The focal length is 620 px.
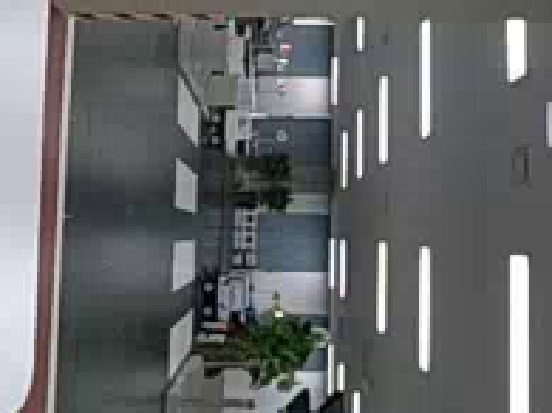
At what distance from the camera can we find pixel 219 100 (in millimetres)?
8467

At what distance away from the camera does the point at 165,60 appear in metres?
5.908

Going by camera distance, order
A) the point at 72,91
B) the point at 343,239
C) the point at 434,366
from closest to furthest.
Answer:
1. the point at 72,91
2. the point at 434,366
3. the point at 343,239

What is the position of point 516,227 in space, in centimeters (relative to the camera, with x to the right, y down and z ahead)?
(158.8, 13.6, 420.0)

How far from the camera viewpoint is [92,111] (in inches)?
141.44

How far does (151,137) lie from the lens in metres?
5.338

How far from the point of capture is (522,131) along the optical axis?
13.590 feet

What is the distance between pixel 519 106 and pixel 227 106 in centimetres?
505.6

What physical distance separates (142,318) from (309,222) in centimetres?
461.2

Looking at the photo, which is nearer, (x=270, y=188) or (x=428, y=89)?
(x=428, y=89)

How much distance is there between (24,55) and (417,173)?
661.7 cm

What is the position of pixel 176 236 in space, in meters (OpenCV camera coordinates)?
(-1.131, 0.330, 6.913)

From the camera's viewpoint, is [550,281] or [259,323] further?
[259,323]

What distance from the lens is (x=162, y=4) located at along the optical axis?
2.762 metres

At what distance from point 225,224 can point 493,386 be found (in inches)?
211.81

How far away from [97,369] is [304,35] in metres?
6.791

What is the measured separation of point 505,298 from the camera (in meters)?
4.412

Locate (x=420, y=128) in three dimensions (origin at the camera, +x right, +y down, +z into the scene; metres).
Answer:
(1.592, -0.875, 6.938)

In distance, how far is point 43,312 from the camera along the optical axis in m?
2.902

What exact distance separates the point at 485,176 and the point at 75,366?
10.722ft

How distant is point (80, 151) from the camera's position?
134.31 inches

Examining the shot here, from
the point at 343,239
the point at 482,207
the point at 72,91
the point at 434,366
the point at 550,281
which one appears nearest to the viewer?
the point at 72,91
